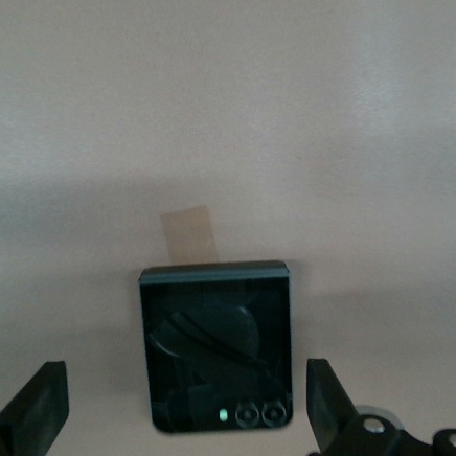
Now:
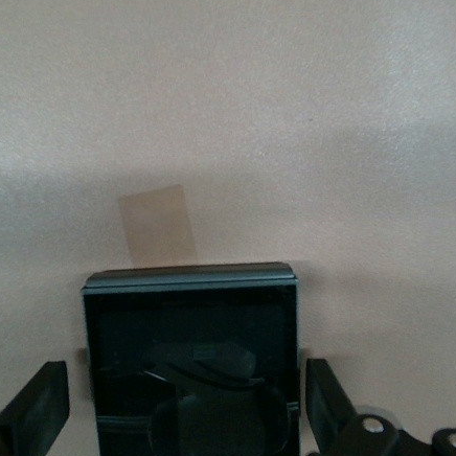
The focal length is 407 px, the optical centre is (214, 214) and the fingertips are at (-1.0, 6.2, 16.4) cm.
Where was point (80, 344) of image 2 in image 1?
[136, 324]
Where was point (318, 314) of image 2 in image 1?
[306, 297]
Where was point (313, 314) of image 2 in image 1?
[303, 298]
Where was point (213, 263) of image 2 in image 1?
[230, 257]
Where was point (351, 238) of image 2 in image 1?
[333, 234]
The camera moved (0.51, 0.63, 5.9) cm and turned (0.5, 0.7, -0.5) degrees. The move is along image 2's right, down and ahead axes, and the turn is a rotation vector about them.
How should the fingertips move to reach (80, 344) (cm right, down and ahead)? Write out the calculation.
In image 1: (136, 324)
Lens distortion: small
Without the rotation = (136, 324) rotated by (-0.5, -0.7, 0.5) degrees = (130, 327)
Parallax in x = 130 − 80 = 50 px
Pixels from centre = 130 − 214 = -84 px
Depth = (focal length × move right − pixels from centre × move ahead) / parallax = (407 × 0.51 − (-84) × 5.9) / 50 = (207.57 − (-495.6)) / 50 = 703.17 / 50 = 14.1 cm
Right of the camera = (x − centre x) × depth / focal length = (80 − 214) × 14.1 / 407 = -4.6 cm
Down from the camera = (y − centre y) × depth / focal length = (344 − 214) × 14.1 / 407 = 4.5 cm
Offset = (right, down, depth) − fingertips = (-4.6, 4.5, 14.1) − (-1.0, 6.2, 16.4) = (-3.6, -1.7, -2.3) cm
Between the fingers? no
